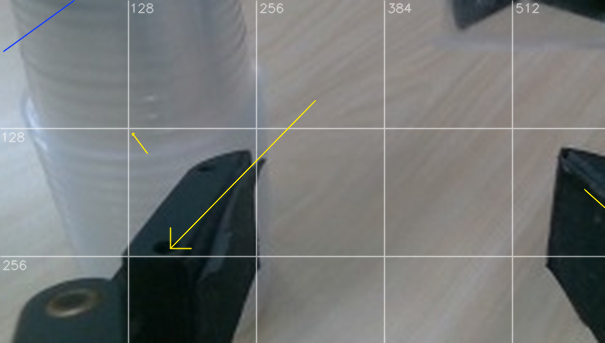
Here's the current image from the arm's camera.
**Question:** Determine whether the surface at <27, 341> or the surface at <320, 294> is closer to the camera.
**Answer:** surface at <27, 341>

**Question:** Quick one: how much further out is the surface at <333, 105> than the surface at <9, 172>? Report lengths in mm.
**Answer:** 53

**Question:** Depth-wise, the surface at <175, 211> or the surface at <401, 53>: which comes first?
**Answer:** surface at <175, 211>

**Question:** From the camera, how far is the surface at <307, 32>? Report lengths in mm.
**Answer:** 414

